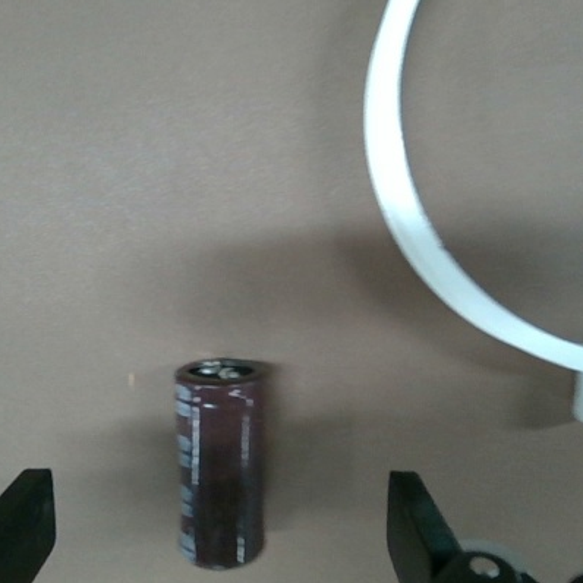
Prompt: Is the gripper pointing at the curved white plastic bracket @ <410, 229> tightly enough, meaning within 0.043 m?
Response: no

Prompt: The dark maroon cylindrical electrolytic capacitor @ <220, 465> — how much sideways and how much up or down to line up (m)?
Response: I'd say 0.001 m to the left and 0.005 m up.

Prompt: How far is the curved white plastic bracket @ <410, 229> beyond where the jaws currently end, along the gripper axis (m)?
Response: 0.008 m forward.

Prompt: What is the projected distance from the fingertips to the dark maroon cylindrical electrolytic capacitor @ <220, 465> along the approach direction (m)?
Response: 0.015 m more.

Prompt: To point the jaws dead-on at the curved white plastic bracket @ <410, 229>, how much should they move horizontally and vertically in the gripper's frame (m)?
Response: To line the gripper up with the curved white plastic bracket @ <410, 229> in its own frame, it should move 0.055 m to the right and 0.079 m up.

